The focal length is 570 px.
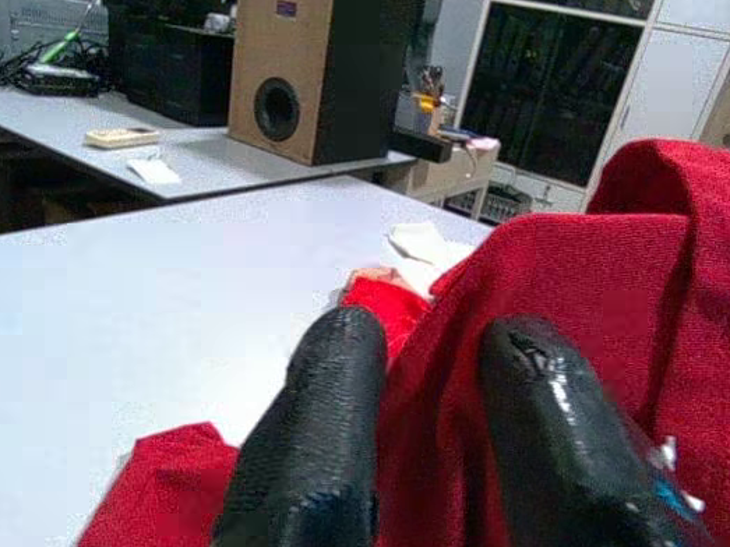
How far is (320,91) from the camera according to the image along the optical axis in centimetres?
98.9

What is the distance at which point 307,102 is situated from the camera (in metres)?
1.011

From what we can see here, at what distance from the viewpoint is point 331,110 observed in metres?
1.025

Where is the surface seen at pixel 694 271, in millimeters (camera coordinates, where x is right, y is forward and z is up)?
(63, 106, 0)

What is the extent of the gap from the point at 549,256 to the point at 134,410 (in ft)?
1.102

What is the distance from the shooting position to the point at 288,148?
105.3 cm

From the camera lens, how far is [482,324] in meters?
0.101

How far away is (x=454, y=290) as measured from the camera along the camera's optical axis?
10.1 cm

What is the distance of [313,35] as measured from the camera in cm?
97.5

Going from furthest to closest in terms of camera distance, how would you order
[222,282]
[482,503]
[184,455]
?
[222,282], [184,455], [482,503]

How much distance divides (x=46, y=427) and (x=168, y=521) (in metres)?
0.124

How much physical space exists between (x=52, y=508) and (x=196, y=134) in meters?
0.899

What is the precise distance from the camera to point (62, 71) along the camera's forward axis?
1215 mm

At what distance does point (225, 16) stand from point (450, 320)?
1.224 m

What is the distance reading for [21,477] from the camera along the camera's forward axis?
304 mm

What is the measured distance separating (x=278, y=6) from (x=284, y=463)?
1.067m

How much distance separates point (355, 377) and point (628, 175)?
0.098 m

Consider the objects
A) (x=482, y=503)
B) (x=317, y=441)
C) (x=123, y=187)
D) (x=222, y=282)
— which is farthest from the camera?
(x=123, y=187)

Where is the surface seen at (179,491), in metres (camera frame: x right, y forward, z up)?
(-0.093, 0.282, -0.110)

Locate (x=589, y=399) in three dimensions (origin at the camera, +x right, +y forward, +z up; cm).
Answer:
(2.8, 6.9, -1.6)

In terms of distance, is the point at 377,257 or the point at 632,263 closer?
the point at 632,263

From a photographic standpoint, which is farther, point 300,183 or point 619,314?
point 300,183

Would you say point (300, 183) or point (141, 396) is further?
point (300, 183)
